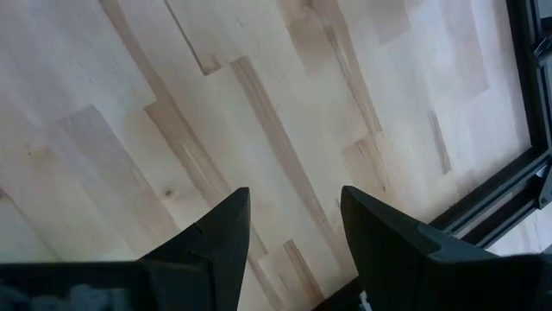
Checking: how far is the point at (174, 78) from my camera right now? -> 234 millimeters
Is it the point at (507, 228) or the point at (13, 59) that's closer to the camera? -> the point at (13, 59)
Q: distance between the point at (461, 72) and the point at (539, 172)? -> 190 millimeters
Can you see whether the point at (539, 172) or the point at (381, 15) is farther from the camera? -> the point at (539, 172)
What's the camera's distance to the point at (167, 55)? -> 230 millimeters
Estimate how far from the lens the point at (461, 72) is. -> 329 millimeters
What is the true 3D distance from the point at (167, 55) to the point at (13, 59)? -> 104 millimeters
